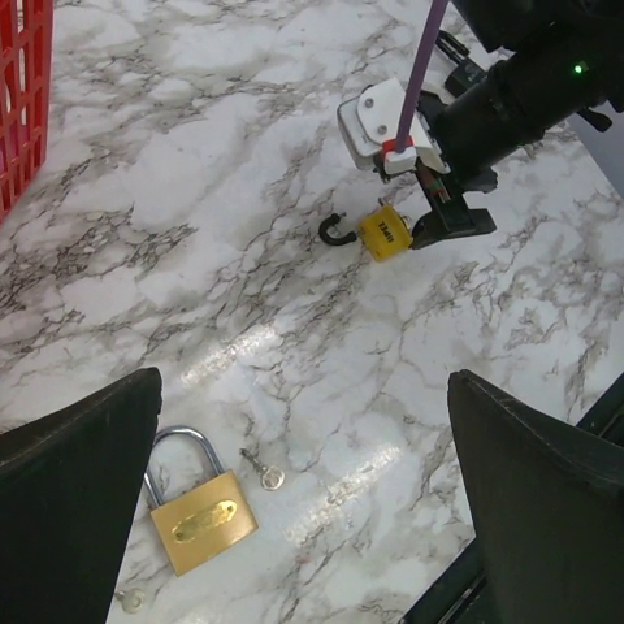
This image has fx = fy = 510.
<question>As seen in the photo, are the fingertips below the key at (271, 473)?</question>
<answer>No.</answer>
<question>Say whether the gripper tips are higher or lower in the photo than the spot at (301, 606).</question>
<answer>Higher.</answer>
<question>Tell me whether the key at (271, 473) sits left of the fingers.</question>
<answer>Yes.</answer>
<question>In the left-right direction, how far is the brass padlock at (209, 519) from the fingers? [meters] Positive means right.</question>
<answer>-0.078</answer>
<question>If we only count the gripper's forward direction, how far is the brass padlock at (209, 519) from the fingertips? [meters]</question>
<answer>0.045</answer>
